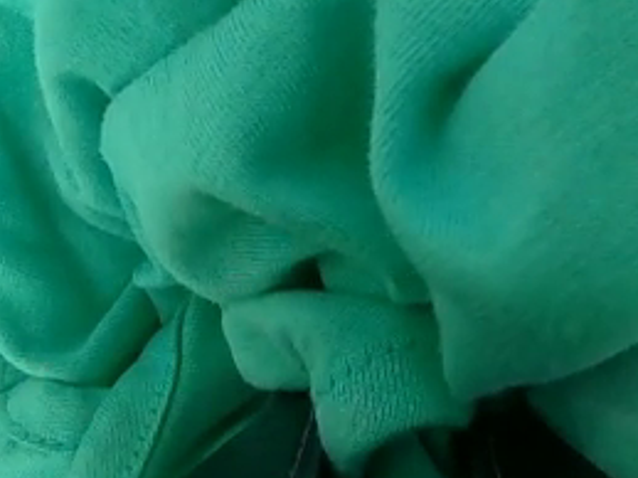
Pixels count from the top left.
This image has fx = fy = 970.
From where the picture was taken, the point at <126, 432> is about 12.6 cm away.
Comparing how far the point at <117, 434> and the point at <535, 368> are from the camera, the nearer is the point at <535, 368>.
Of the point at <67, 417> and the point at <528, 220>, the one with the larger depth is the point at <67, 417>.
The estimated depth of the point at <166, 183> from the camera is 10.4 cm.
